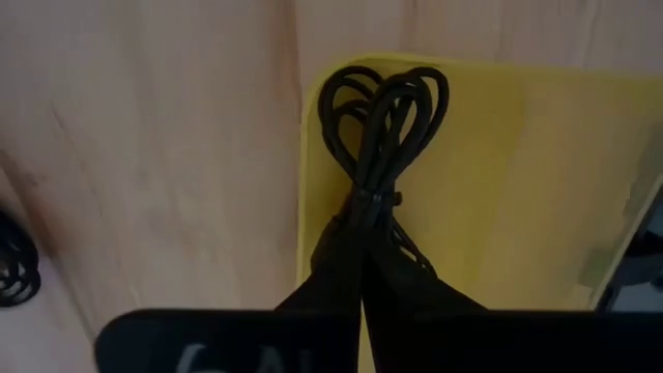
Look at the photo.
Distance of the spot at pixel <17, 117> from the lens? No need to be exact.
0.14 m
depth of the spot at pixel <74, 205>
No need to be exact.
0.16 m
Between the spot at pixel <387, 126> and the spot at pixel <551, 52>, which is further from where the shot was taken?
The spot at pixel <551, 52>
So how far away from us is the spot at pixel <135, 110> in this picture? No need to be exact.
0.15 m
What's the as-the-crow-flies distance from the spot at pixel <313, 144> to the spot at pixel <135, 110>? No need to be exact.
0.08 m
